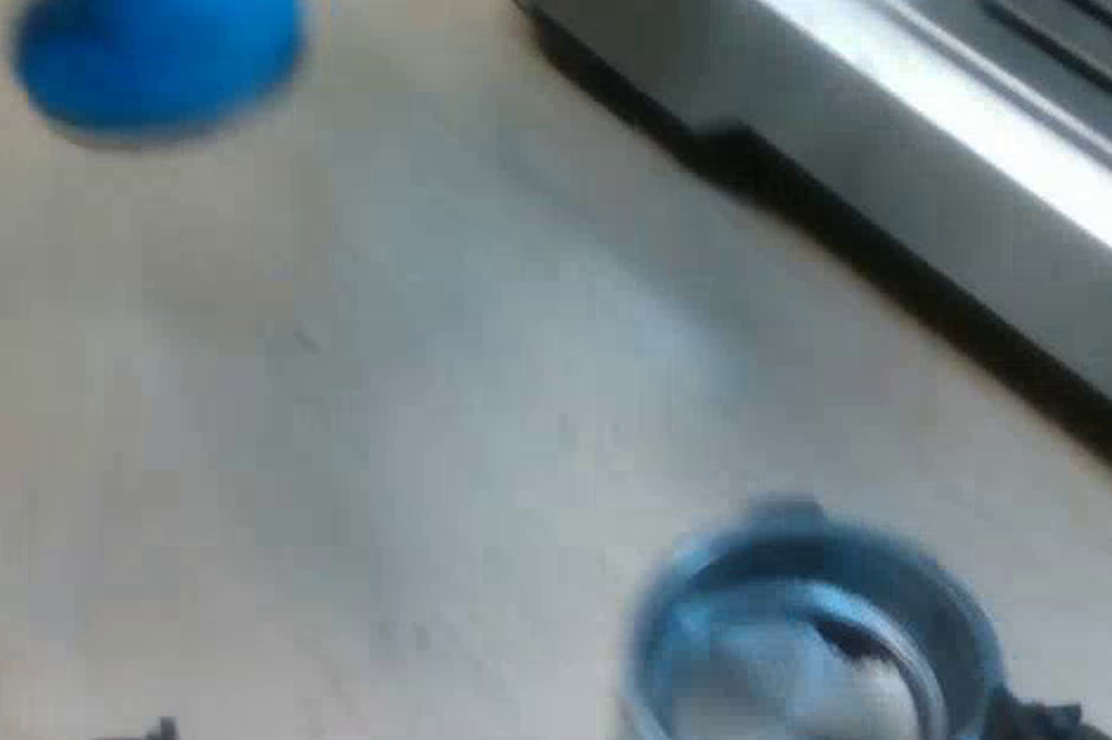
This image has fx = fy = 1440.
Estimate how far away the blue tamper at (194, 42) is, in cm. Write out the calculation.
True size ≈ 4.9 cm
Edges: (13, 42), (304, 42)
Size in the image = 304 − 13 = 291 px
Distance = focal length × true size ÷ size in the image = 1440 × 4.9 ÷ 291 = 24.2 cm
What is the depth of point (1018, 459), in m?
0.29
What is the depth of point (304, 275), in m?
0.32
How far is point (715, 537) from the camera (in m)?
0.24
